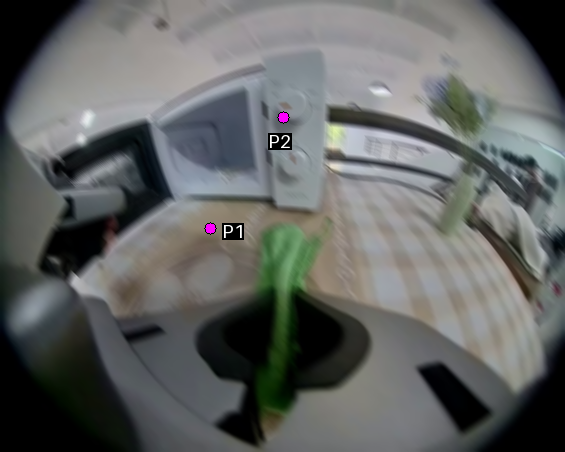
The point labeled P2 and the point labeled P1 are 0.221 m apart.
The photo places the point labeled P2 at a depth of 0.155 m.
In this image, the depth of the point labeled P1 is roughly 0.232 m.
